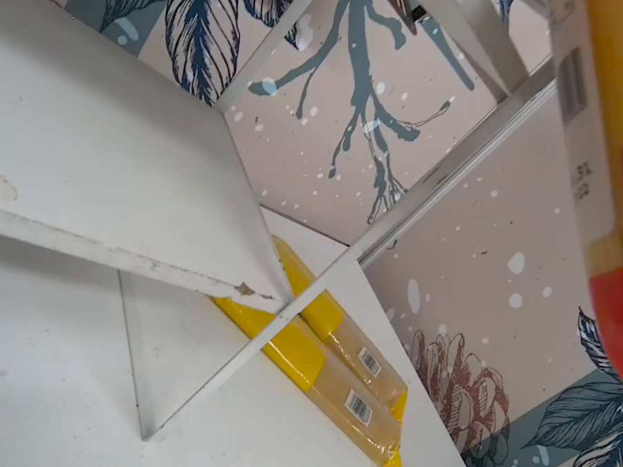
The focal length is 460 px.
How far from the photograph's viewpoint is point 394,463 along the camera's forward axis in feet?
1.733

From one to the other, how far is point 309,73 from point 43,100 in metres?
0.497

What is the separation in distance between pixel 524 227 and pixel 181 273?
0.720 meters

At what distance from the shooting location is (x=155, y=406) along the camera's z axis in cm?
36.6

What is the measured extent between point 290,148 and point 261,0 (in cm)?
22.0

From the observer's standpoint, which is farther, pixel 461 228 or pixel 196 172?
pixel 461 228

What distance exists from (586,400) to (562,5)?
27.23 inches

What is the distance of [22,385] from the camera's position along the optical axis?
303 mm

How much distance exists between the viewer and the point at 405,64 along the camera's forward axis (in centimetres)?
74.6

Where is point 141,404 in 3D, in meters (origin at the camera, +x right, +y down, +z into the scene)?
(-0.133, 0.126, 0.356)

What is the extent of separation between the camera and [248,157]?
29.39 inches

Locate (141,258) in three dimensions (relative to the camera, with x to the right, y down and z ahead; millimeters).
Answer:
(-78, 12, 217)

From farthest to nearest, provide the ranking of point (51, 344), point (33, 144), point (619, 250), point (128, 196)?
point (51, 344)
point (128, 196)
point (33, 144)
point (619, 250)

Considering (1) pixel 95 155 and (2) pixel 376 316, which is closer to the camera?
(1) pixel 95 155

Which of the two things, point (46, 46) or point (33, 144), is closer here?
point (33, 144)

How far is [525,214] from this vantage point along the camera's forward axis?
2.660 feet

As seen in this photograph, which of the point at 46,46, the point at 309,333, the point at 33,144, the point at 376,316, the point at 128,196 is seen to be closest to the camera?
the point at 33,144

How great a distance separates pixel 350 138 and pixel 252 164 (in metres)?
0.172

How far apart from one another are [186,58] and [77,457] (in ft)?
1.509

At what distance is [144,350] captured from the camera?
1.296 feet

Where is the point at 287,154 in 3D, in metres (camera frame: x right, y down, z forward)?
(-0.039, -0.117, 0.774)

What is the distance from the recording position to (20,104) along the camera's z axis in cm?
22.4

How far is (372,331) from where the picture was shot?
0.765 metres
